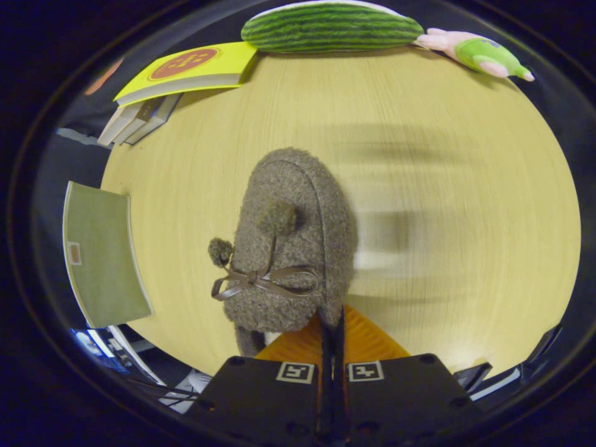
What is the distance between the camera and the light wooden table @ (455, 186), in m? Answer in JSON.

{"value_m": 0.156}

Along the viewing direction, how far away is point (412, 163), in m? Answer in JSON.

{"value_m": 0.171}

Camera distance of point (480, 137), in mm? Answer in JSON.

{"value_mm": 146}

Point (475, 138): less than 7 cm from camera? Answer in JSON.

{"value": false}

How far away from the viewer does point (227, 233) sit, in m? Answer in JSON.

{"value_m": 0.220}

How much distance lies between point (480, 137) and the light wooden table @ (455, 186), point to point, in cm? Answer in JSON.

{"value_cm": 9.8}

